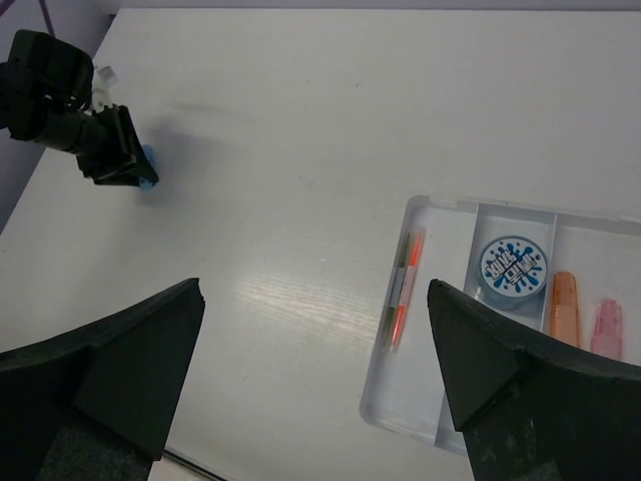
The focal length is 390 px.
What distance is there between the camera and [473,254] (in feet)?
1.496

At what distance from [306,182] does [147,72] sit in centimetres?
41.8

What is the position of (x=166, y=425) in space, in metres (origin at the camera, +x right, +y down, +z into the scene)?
(-0.049, 0.056, 0.117)

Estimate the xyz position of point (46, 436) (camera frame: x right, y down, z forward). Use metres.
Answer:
(-0.050, 0.035, 0.069)

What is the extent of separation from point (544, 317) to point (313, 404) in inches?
10.68

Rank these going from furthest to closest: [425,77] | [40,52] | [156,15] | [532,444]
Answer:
[156,15]
[425,77]
[40,52]
[532,444]

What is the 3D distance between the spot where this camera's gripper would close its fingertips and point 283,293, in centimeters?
36.8

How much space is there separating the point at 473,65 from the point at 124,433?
23.04 inches

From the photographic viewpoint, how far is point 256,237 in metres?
0.546

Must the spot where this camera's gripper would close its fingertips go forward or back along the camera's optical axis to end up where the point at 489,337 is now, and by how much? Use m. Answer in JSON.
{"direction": "back", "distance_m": 0.059}

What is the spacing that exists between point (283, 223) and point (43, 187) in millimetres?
486

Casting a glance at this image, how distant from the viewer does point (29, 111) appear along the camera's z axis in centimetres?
42.1

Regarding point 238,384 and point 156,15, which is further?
point 156,15

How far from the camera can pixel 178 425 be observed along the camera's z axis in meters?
0.492

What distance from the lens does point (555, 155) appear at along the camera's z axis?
1.540 feet

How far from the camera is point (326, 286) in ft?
1.630

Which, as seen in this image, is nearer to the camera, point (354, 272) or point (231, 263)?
point (354, 272)

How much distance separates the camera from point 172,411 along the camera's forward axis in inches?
4.78

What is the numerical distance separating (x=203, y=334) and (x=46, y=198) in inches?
16.63

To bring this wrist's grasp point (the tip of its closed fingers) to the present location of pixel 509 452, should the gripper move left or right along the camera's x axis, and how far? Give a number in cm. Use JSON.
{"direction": "right", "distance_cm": 4.3}

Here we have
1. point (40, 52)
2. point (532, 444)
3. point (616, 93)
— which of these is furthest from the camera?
point (616, 93)

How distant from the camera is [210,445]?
47.3 centimetres

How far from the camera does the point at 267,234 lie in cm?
54.3

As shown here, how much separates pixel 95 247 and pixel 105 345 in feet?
2.061

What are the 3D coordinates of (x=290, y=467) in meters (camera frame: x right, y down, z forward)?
(-0.043, 0.259, 0.440)

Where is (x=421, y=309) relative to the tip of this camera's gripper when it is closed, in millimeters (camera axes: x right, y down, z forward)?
(112, 63, 305)

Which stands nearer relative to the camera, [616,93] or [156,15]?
[616,93]
